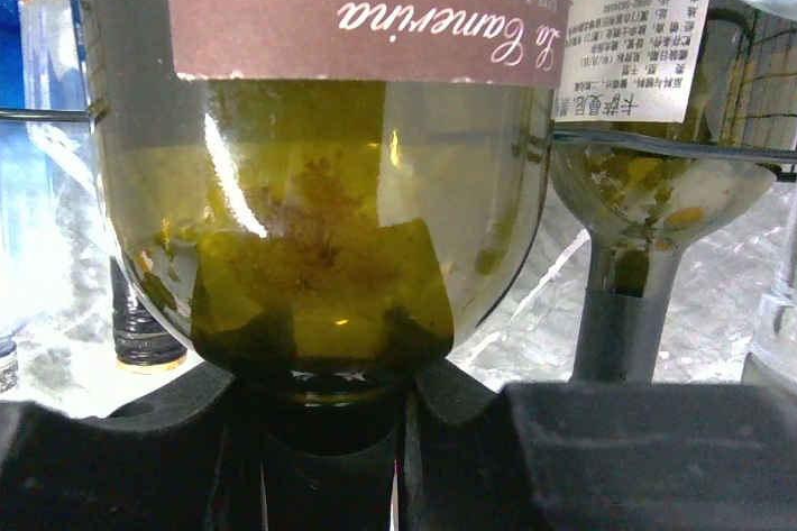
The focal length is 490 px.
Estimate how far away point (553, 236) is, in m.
0.230
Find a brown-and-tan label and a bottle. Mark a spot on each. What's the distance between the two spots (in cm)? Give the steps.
Brown-and-tan label: pixel (483, 37), depth ≈ 6.7 cm
Bottle: pixel (323, 182), depth ≈ 6.8 cm
Difference in the image plane ≈ 3.0 cm
Depth difference = 6.8 - 6.7 = 0.1 cm
Straight-line distance = √(difference in the image plane² + depth difference²) = √(3.0² + 0.1²) = 3.0 cm
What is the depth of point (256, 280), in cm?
7.3
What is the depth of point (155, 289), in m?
0.081
